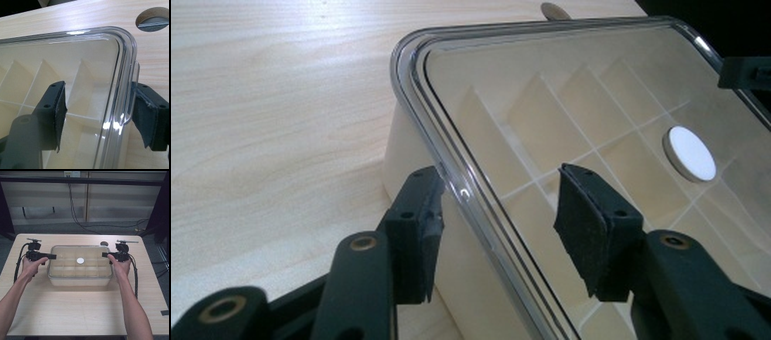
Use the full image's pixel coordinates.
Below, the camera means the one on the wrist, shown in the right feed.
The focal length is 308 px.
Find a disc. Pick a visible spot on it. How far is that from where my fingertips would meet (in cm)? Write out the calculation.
Where the fingertips would meet: at (497, 190), depth: about 11.4 cm
Disc: at (689, 151), depth: about 21.9 cm
Ahead = object depth - fingertip depth = 21.9 - 11.4 = 10.5 cm
Right of the fingertips: about 14.8 cm
Down from the fingertips: about -2.1 cm
Straight-line distance = sqrt(ahead^2 + right^2 + down^2) = sqrt(10.5^2 + 14.8^2 + (-2.1)^2) = 18.3 cm
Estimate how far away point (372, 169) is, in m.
0.178
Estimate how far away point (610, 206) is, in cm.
7.6
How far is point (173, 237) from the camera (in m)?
0.129
